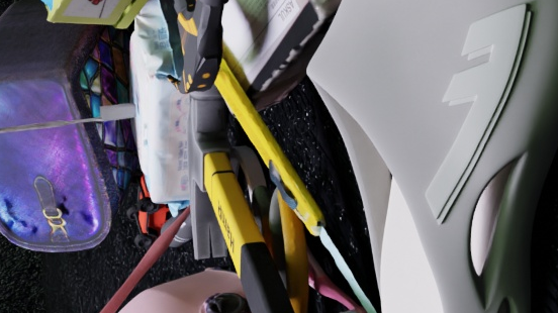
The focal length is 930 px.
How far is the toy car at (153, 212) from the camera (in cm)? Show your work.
Endpoints: (141, 174), (141, 249)
Physical size ≈ 8.3 cm
Size in pixels = 249 − 174 = 75 px
Depth = focal length × physical size ÷ size in pixels = 930 × 8.3 ÷ 75 = 102.9 cm
